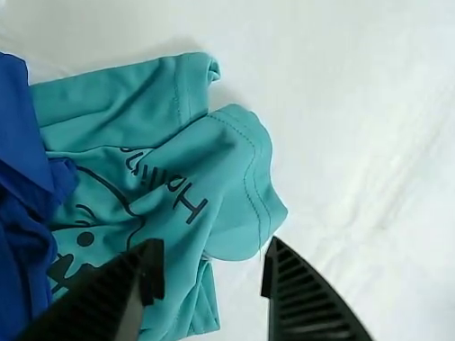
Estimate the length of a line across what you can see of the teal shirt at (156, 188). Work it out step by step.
Real size ≈ 17.6 cm
Edge pixels: (131, 65), (186, 335)
Apparent size = sqrt((186 - 131)^2 + (335 - 65)^2) = 276 px
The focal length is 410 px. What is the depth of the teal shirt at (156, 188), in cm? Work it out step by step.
Distance from the camera = focal length * real size / apparent size = 410 * 17.6 / 276 = 26.1 cm
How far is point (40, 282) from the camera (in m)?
0.231
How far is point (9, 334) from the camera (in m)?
0.243
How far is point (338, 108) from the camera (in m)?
0.257
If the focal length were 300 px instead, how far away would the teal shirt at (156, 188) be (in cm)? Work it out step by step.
Distance from the camera = focal length * real size / apparent size = 300 * 17.6 / 276 = 19.1 cm
